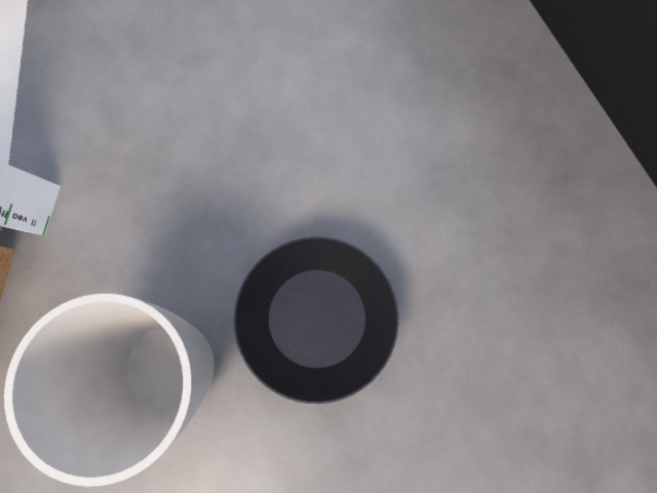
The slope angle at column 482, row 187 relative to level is 0°.
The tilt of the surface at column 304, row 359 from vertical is 89°.
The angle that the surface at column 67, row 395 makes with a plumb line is 7°.
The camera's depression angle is 81°.
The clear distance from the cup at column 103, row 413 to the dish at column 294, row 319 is 0.8 inches.
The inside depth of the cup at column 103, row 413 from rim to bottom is 4.1 inches.
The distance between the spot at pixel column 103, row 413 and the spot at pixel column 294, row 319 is 5.5 inches.
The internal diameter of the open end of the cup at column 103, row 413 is 3.4 inches.
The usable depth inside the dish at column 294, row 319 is 1.1 inches.
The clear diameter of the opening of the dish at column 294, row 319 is 4.4 inches.
